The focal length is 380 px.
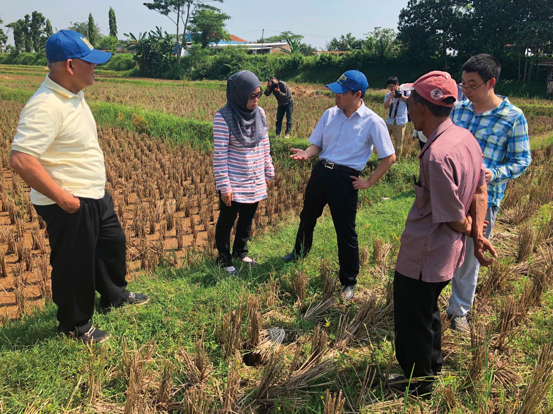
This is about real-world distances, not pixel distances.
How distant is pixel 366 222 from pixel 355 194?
1.77 meters

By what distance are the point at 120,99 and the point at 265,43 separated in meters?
53.0

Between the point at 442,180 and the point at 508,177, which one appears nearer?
the point at 442,180

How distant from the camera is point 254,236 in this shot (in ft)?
15.4

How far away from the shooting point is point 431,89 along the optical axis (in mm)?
1842

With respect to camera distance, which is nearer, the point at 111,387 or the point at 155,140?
the point at 111,387

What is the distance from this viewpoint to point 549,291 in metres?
3.27

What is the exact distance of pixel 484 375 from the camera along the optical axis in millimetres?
2266

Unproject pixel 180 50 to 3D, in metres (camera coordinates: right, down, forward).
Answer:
(-10.17, -16.63, 40.81)

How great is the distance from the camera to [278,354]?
248 centimetres

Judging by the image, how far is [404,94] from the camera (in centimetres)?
691

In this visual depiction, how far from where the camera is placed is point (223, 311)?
292 cm

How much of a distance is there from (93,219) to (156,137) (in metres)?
7.57

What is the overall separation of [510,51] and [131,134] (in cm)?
2415

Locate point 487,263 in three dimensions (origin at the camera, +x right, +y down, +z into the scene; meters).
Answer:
(1.14, 0.31, 2.08)

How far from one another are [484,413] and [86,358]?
2.28 meters

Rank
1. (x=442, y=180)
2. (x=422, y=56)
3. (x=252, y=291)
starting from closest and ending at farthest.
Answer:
(x=442, y=180), (x=252, y=291), (x=422, y=56)

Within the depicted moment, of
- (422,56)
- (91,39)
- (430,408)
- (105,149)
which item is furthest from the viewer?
(91,39)

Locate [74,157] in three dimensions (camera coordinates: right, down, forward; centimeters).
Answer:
(-126, -31, 239)

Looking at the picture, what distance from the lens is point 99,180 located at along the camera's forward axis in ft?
8.36

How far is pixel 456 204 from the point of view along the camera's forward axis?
1788 millimetres

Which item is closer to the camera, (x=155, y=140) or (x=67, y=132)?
(x=67, y=132)

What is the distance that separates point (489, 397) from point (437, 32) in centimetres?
3034
